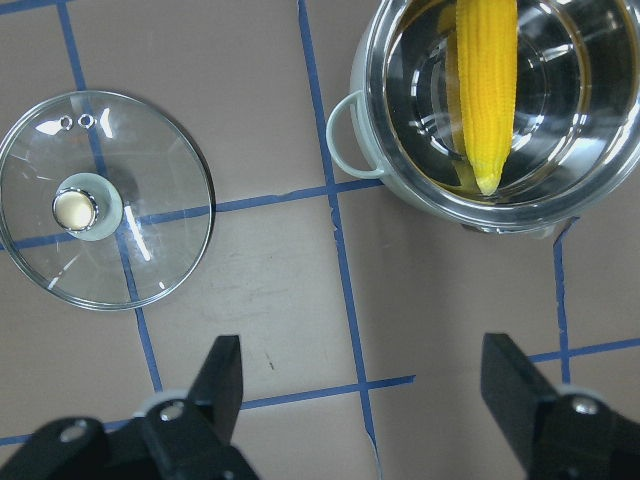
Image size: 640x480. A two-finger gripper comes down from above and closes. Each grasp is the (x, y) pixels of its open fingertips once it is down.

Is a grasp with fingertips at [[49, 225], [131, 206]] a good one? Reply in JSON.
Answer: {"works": true}

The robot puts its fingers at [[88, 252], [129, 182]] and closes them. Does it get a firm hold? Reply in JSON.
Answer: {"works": false, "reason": "slips"}

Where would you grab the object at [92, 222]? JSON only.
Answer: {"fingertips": [[47, 215], [127, 193]]}

